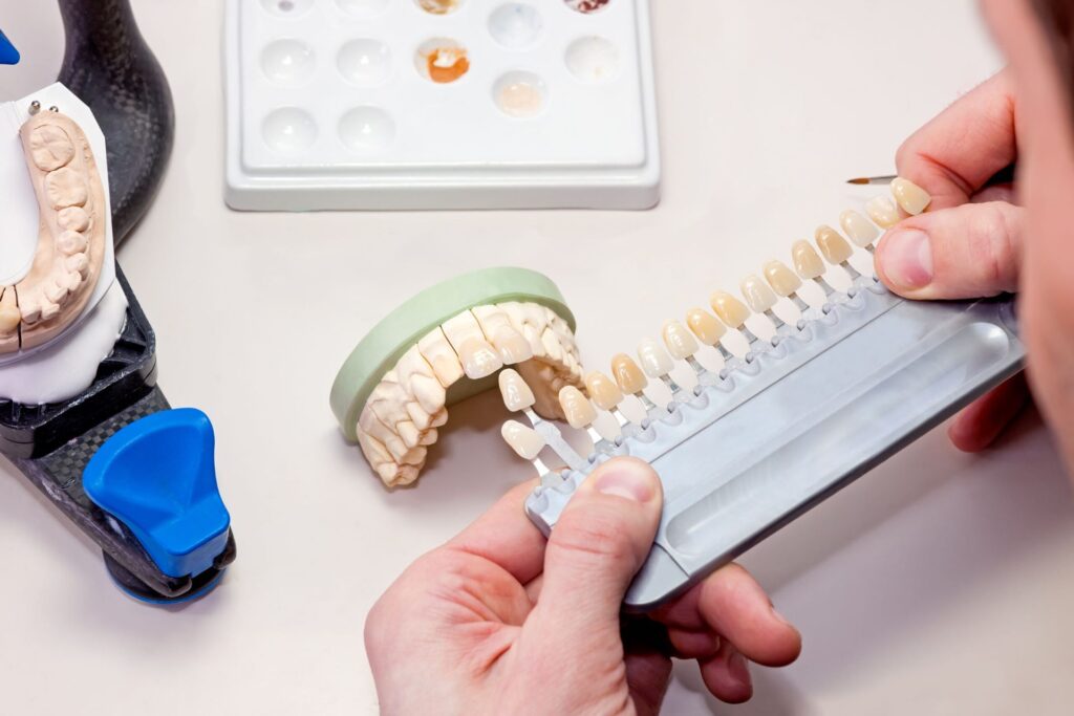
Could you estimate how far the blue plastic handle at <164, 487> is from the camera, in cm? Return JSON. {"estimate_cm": 50}
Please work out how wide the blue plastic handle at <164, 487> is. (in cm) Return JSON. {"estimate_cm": 4}
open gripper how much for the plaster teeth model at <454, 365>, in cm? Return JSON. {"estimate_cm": 7}
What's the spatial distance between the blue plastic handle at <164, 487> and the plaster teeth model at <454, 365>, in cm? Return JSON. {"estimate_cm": 8}
